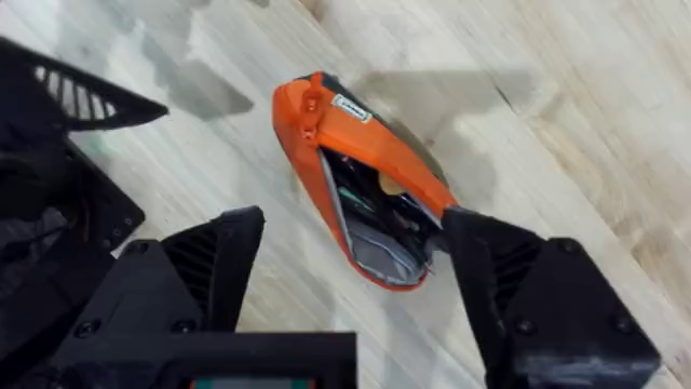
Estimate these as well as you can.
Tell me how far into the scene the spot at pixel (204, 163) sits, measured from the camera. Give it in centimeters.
43.3
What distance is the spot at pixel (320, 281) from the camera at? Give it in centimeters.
45.8
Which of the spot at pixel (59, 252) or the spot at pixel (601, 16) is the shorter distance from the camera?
spot at pixel (601, 16)
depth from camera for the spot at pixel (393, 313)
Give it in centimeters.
46.1
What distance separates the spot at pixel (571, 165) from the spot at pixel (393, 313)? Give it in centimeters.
25.1
